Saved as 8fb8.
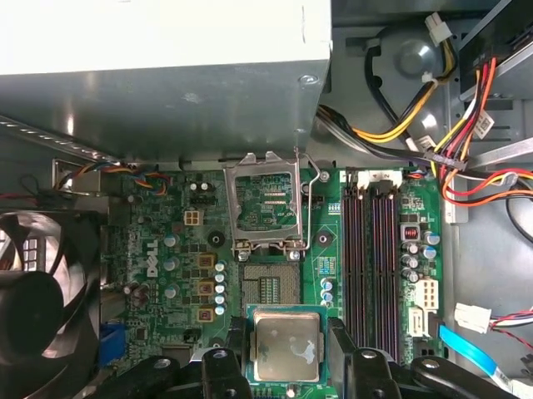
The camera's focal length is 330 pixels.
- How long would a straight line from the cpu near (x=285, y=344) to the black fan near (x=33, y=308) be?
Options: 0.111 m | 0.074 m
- 0.111 m
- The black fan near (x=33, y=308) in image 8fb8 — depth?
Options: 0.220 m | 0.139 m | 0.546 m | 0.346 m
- 0.139 m
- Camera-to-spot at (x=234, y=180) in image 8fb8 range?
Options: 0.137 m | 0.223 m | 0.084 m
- 0.223 m
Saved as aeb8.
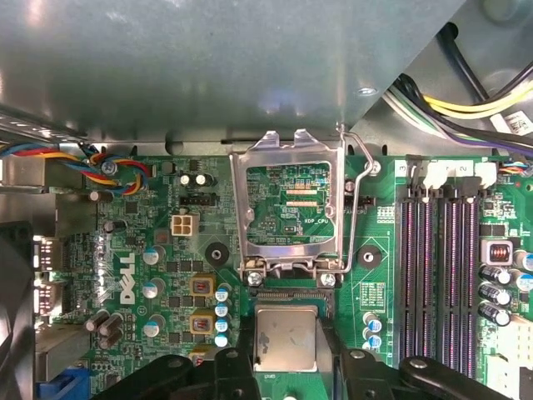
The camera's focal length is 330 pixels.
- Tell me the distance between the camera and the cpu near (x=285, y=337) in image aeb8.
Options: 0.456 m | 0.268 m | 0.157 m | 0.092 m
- 0.157 m
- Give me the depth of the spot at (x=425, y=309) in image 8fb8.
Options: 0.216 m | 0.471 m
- 0.216 m
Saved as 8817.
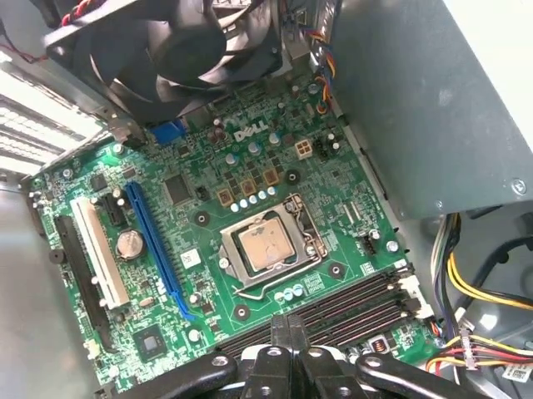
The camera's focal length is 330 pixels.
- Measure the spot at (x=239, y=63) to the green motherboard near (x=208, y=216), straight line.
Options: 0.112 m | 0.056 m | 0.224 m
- 0.112 m
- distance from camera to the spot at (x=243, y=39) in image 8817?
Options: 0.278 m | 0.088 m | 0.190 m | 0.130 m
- 0.190 m
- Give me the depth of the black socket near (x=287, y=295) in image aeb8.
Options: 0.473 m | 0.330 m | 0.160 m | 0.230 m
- 0.160 m
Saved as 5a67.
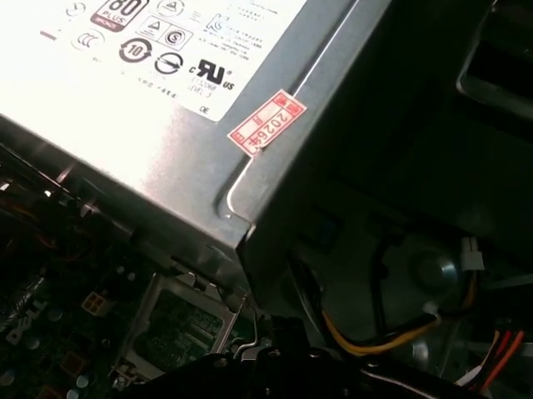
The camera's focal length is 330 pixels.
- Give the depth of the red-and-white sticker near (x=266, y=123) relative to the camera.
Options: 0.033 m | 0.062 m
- 0.062 m
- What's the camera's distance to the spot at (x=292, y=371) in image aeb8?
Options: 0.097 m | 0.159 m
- 0.159 m
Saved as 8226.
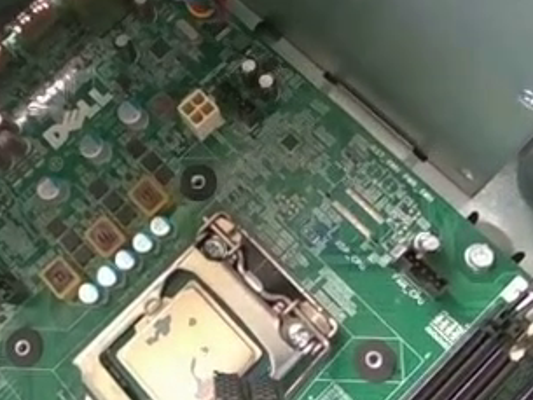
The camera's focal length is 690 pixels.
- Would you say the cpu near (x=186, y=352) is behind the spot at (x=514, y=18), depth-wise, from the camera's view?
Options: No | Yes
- Yes
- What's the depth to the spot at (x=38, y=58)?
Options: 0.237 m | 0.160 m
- 0.237 m
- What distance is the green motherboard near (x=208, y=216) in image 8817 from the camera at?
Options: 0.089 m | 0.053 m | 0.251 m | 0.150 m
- 0.251 m
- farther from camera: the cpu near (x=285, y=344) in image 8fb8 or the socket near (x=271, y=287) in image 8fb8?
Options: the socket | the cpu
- the socket
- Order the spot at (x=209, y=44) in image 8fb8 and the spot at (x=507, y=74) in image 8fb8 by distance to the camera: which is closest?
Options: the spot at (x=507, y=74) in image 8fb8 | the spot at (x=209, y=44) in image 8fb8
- the spot at (x=209, y=44) in image 8fb8
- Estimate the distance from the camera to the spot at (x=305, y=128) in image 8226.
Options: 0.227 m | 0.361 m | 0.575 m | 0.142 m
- 0.227 m
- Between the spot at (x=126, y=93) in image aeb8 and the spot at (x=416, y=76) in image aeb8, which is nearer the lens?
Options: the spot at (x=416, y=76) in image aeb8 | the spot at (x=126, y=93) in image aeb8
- the spot at (x=126, y=93) in image aeb8
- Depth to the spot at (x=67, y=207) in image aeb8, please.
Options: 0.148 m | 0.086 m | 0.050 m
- 0.148 m
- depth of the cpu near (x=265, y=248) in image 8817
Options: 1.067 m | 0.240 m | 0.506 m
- 0.240 m
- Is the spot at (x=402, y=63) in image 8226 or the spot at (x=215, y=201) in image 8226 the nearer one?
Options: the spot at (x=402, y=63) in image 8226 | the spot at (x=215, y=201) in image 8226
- the spot at (x=402, y=63) in image 8226
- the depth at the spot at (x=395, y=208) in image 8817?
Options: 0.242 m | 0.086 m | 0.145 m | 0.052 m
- 0.242 m
